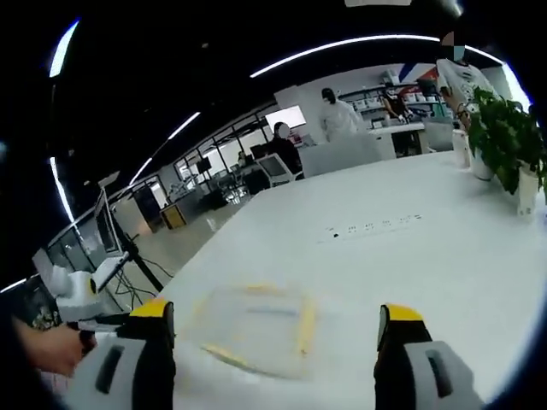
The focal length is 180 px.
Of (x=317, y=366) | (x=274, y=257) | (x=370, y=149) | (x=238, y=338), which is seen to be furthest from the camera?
(x=370, y=149)

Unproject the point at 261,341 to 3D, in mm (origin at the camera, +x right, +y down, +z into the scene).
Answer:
(-21, 185, 228)

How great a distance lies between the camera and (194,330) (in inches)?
11.02

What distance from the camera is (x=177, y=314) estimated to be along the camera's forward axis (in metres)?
0.342

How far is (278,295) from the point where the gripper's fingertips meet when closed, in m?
0.200

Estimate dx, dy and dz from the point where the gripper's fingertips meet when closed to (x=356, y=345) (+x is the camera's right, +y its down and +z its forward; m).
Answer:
(0.092, 0.104, 0.042)

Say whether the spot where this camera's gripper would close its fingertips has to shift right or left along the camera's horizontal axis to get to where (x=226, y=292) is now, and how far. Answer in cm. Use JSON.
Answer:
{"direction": "left", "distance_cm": 12.0}

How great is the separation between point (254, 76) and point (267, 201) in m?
3.395

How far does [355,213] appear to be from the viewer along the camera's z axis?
45.5cm

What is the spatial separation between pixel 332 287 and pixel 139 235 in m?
6.776

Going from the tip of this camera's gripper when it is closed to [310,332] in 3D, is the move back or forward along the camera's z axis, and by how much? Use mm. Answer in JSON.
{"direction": "forward", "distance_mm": 89}

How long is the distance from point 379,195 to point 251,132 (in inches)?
219.10

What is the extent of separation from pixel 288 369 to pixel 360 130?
2.431m

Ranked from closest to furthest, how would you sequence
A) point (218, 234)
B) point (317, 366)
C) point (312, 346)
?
point (317, 366) → point (312, 346) → point (218, 234)

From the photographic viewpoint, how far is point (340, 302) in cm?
24.3

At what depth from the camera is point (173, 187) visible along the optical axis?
16.295 feet

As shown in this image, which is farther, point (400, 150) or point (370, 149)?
point (400, 150)

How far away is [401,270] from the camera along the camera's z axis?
237 millimetres

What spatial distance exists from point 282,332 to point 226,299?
0.161 m

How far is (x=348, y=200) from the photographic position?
0.545 metres

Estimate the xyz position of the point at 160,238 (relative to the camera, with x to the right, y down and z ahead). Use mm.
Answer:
(-3248, 545, 4348)

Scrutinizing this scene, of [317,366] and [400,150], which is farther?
[400,150]

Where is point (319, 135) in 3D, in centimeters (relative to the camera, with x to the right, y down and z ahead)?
(110.4, -210.5, 406.6)

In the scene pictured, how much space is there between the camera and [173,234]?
4.190 metres

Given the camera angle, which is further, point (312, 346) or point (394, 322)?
point (312, 346)

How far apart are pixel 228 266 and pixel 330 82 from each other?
4.985m

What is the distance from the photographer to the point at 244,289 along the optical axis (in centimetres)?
35.5
